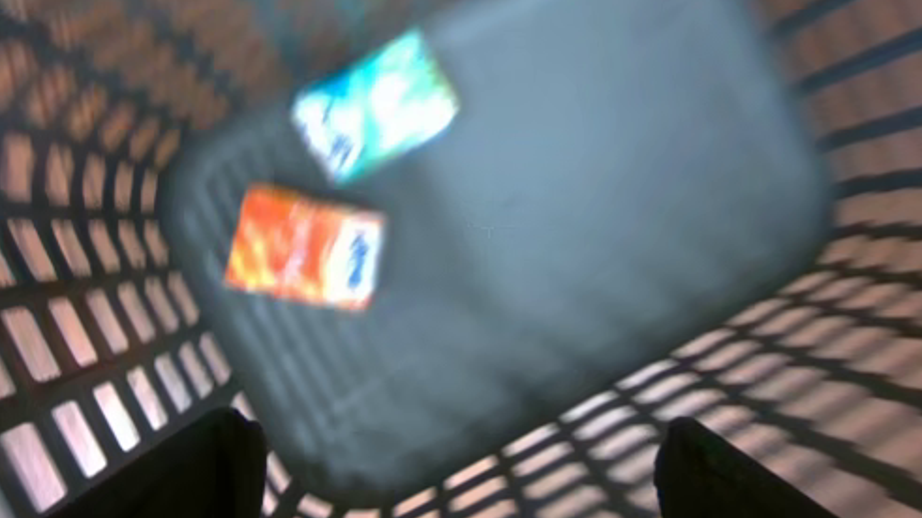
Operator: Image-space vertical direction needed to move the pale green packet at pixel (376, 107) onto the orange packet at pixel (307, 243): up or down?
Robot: down
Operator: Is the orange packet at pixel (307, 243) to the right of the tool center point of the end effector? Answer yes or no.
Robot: No
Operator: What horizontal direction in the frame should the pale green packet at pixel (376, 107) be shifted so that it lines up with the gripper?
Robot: right
